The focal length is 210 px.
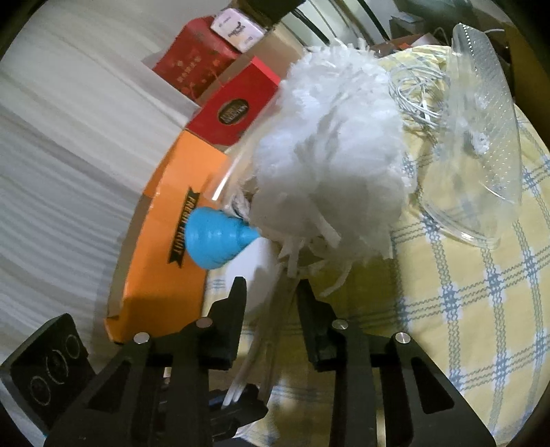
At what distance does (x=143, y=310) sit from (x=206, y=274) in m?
0.09

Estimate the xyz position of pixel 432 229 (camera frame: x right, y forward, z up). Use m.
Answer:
(0.099, 0.101, -0.001)

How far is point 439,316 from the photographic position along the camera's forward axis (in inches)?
3.10

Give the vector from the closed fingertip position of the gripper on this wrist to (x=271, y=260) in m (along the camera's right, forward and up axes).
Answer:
(0.000, 0.031, 0.011)

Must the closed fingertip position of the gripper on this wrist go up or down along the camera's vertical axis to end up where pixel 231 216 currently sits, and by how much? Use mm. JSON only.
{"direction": "up", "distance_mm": 47}

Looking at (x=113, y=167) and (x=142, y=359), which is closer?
(x=142, y=359)

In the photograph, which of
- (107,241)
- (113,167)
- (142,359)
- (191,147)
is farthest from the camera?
(107,241)

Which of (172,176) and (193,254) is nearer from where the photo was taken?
(193,254)

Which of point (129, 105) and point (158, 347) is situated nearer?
point (158, 347)

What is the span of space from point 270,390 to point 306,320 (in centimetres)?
9.1

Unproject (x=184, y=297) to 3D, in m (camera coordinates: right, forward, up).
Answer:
(-0.093, 0.209, -0.077)

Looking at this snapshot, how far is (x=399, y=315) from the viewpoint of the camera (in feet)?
0.32

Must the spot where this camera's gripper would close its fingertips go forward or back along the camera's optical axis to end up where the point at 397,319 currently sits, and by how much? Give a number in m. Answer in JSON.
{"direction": "back", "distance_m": 0.034}

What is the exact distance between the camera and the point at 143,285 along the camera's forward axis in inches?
6.83

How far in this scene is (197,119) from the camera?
59.4cm

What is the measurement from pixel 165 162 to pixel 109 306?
11.95 inches

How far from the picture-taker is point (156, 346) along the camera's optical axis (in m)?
0.07

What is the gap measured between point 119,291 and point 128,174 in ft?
0.89

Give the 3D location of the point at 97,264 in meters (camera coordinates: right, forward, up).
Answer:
(-0.487, 0.446, -0.106)

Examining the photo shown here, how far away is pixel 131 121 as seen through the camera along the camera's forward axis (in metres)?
0.43

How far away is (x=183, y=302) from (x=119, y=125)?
1.640 feet

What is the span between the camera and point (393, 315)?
0.10m

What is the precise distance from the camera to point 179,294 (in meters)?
0.20

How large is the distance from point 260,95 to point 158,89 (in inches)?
14.55

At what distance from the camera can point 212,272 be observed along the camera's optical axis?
242 mm

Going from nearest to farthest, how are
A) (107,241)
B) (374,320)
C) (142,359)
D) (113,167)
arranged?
(142,359), (374,320), (113,167), (107,241)

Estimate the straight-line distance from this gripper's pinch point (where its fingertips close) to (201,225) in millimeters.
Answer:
102
